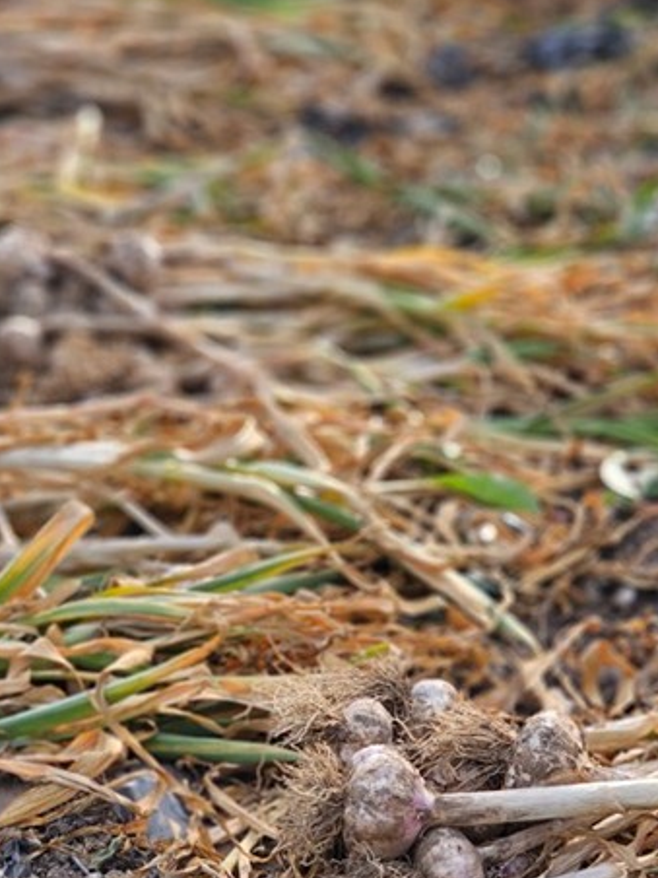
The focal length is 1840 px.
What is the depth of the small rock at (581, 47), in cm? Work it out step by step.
Opposite edges: (521, 52), (629, 36)
Real size ≈ 30.3 cm
Apparent size = √((629 − 521)² + (52 − 36)²) = 109 px
Depth = focal length × real size ÷ apparent size = 1840 × 30.3 ÷ 109 = 511.5 cm
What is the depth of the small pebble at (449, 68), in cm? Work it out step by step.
Opposite edges: (425, 65), (479, 65)
Real size ≈ 15.1 cm
Apparent size = 479 − 425 = 54 px
Depth = focal length × real size ÷ apparent size = 1840 × 15.1 ÷ 54 = 514.5 cm
